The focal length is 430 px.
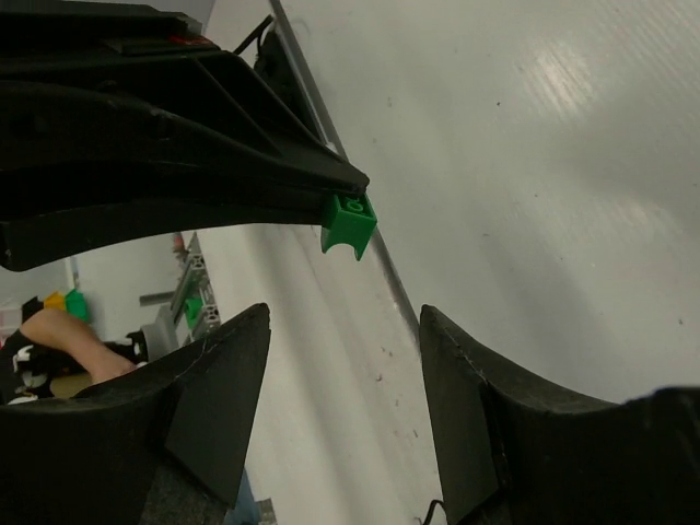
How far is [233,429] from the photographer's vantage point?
0.11 metres

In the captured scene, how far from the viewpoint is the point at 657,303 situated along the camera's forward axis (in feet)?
0.80

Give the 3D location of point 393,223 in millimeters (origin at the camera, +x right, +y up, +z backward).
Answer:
(34, 36, -421)

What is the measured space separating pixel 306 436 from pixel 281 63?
512mm

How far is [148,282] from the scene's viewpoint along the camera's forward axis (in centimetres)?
208.7

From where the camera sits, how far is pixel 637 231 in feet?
0.82

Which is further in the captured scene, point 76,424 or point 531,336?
point 531,336

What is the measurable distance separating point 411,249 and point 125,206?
292 mm

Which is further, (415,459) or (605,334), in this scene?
(415,459)

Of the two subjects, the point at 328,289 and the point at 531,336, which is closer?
the point at 531,336

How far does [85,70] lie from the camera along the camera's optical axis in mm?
123

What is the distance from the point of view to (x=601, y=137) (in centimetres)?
26.0

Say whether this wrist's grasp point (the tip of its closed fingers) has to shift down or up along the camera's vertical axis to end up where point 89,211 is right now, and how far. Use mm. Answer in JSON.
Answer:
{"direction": "up", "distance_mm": 34}

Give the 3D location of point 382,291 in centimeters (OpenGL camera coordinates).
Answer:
(2.4, -3.1, -43.6)

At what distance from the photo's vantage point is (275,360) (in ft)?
2.25

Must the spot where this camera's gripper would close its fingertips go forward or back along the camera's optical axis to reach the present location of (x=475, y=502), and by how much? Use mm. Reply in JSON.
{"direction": "back", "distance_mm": 72}

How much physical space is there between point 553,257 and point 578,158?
0.07m

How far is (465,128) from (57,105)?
290 millimetres

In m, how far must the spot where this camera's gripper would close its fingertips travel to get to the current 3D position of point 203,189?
0.07

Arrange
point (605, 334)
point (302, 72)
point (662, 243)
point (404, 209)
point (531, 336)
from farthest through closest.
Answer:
point (302, 72) → point (404, 209) → point (531, 336) → point (605, 334) → point (662, 243)

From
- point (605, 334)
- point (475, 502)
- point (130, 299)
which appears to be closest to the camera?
point (475, 502)

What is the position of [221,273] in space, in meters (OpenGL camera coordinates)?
(-0.268, -0.027, -0.839)

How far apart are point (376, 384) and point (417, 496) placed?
0.12 metres

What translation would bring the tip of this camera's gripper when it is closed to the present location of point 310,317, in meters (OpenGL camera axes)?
(-0.061, -0.059, -0.433)

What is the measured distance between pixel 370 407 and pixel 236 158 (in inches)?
15.71

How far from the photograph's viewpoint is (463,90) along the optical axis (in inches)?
13.31

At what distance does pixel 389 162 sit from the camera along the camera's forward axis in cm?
41.5
